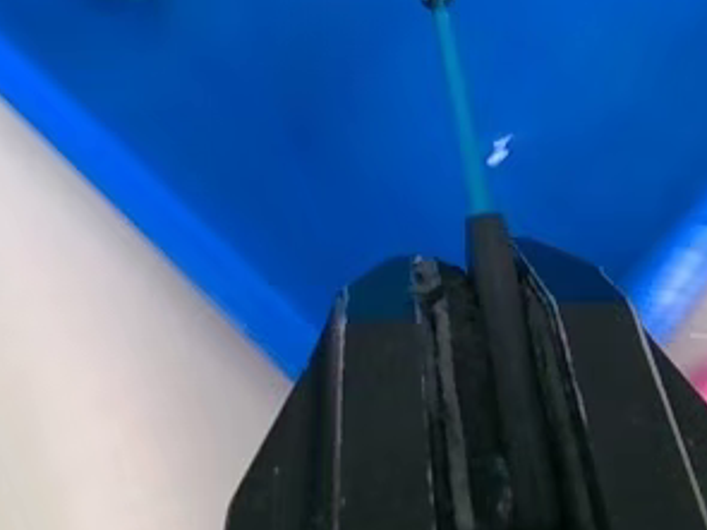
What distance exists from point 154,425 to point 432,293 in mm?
183

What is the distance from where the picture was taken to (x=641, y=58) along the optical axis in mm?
221

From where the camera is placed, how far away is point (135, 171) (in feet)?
0.603

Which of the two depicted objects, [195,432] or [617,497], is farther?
[195,432]

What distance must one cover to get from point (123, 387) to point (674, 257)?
0.154m

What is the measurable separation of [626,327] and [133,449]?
198 mm

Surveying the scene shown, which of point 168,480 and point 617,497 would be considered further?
point 168,480

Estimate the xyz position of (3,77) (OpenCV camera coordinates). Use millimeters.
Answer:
(-73, -39, 199)

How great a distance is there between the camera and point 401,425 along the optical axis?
63mm

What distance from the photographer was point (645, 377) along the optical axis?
6.6cm

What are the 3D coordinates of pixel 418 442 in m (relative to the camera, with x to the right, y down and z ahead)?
(0.004, 0.012, 0.062)

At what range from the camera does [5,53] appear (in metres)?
0.200

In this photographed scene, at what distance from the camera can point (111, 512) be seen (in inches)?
9.67

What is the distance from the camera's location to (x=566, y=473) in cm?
6.2

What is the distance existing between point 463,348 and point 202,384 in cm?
18.0

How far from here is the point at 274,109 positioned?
24.7cm

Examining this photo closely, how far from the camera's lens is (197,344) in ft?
0.817

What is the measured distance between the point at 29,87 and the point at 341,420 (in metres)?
0.155

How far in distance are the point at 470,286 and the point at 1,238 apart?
0.721ft

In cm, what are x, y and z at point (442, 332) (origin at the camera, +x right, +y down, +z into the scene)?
(0.7, 0.5, 7.6)
